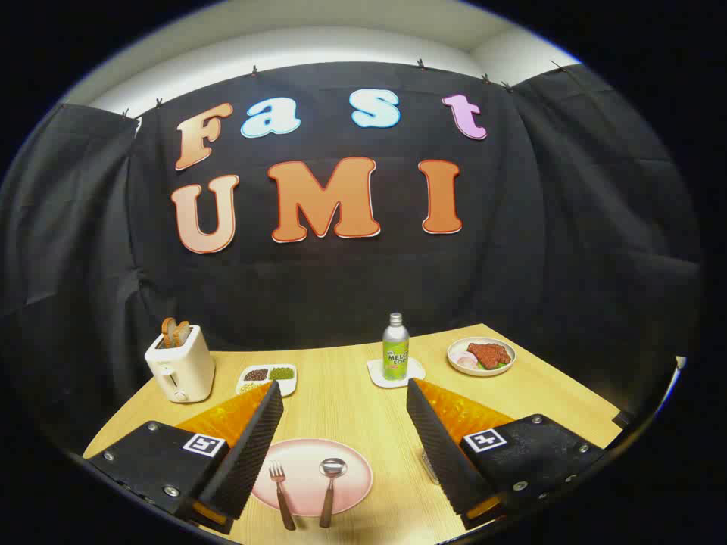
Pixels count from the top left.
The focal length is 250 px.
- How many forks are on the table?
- One
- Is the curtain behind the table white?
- No, the curtain behind the table is black.
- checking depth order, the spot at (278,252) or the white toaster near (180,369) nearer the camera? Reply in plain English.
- The white toaster near (180,369) sits closer.
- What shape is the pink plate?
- The pink plate is oval.
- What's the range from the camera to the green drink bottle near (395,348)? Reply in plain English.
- 20.4 inches from the camera.
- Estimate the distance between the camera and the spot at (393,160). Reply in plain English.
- I'd say 31.6 inches.
